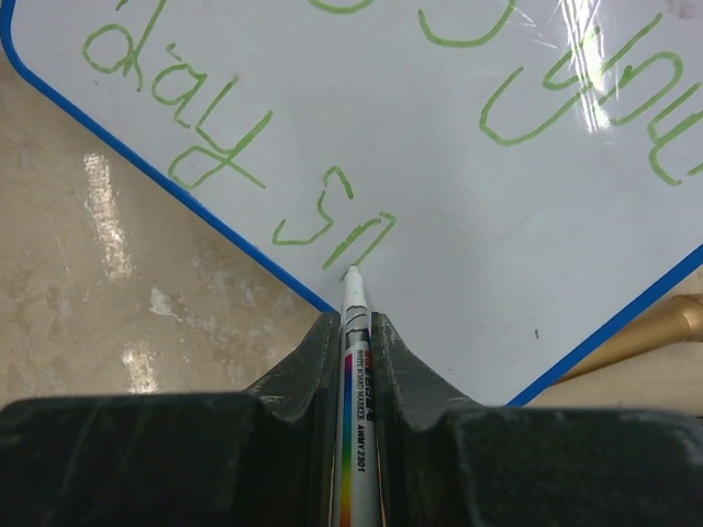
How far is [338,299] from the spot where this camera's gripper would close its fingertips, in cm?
4.8

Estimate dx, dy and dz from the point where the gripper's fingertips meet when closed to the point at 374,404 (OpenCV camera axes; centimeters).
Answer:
(0.5, 1.7, -3.7)

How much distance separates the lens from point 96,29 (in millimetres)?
184

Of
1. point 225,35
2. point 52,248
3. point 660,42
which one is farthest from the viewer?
point 52,248

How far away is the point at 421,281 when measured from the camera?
18.2 cm

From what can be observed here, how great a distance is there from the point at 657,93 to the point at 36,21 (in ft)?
0.824

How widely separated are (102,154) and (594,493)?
41.4cm

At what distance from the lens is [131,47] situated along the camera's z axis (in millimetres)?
182

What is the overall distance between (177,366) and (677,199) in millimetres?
336

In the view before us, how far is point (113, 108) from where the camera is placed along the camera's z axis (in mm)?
193

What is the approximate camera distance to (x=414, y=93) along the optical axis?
159 mm

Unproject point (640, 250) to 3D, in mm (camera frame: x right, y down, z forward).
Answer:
(103, -7, 157)

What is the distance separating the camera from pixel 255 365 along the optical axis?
0.355m

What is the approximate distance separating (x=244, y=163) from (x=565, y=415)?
175 mm

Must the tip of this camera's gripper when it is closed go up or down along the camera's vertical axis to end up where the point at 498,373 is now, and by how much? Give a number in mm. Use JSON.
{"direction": "down", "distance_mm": 27}

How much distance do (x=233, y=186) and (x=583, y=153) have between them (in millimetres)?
140

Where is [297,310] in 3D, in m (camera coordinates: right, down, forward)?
(-0.054, 0.034, 0.369)

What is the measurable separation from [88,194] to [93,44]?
0.643 ft

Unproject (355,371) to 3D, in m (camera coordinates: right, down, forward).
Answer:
(-0.001, 0.028, 0.120)

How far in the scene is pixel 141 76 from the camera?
0.185m

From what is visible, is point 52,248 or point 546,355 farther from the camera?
point 52,248

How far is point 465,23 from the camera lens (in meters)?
0.148

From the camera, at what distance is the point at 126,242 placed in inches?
13.71

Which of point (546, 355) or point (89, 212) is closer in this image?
point (546, 355)

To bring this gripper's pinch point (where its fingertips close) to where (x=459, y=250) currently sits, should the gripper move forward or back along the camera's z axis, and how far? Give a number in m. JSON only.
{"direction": "forward", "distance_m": 0.024}

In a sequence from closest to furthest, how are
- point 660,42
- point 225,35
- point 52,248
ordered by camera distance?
point 660,42
point 225,35
point 52,248

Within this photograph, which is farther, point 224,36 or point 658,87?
point 224,36
